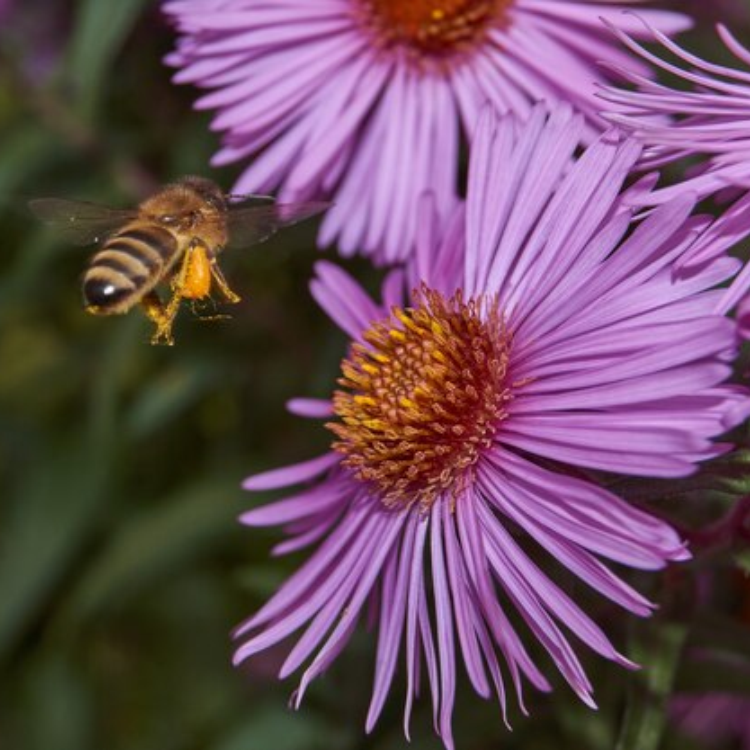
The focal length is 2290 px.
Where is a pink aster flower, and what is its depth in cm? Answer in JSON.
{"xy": [500, 427], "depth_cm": 14.6}
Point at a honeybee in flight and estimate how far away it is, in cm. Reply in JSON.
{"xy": [166, 245], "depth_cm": 15.8}
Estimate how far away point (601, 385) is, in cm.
13.8
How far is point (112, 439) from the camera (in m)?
0.197
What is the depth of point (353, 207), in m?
0.165
